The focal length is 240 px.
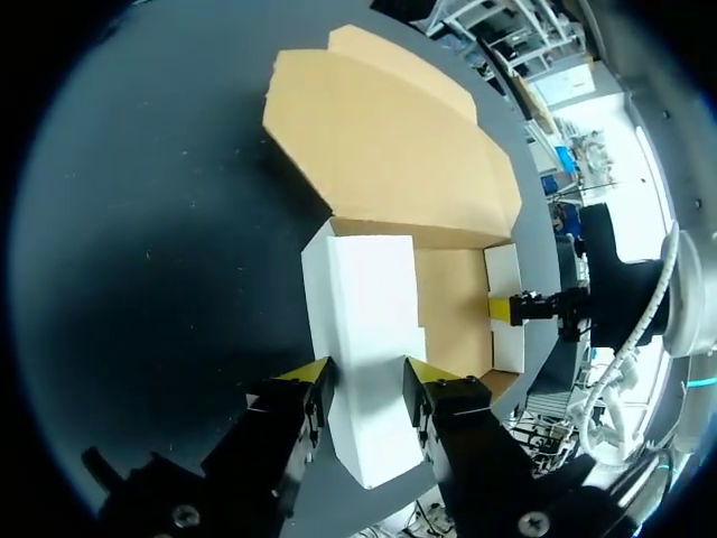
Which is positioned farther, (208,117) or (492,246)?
(492,246)

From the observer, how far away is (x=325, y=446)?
0.125 metres

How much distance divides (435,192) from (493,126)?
1.162 feet

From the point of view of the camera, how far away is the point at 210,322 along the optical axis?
9.9 centimetres

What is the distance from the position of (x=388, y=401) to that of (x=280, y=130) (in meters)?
0.138

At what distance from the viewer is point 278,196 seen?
0.123 m

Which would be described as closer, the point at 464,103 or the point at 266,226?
the point at 266,226

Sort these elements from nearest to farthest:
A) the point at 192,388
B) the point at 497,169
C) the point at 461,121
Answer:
the point at 192,388, the point at 461,121, the point at 497,169

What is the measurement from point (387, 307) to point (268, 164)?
10.7 cm

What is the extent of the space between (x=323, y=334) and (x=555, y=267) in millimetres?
580

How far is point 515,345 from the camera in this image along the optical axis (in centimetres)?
20.5

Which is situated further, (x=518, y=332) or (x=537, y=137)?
(x=537, y=137)

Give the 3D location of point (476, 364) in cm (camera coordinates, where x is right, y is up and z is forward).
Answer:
(10.9, -8.9, 20.9)

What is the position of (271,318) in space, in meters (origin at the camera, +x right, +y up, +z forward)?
(-0.052, -0.022, 0.117)

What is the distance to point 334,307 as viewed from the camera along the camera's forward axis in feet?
0.326

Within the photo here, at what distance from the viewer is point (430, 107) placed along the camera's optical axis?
152mm

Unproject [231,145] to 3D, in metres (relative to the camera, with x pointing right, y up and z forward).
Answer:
(-0.083, 0.079, 0.108)

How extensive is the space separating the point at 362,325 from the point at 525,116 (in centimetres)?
132.5

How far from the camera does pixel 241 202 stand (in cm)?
11.2

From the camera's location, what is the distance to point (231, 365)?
0.102 m

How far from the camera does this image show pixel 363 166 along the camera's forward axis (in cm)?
10.7

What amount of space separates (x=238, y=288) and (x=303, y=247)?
44mm

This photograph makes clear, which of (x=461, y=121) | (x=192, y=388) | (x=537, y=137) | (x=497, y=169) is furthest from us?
(x=537, y=137)
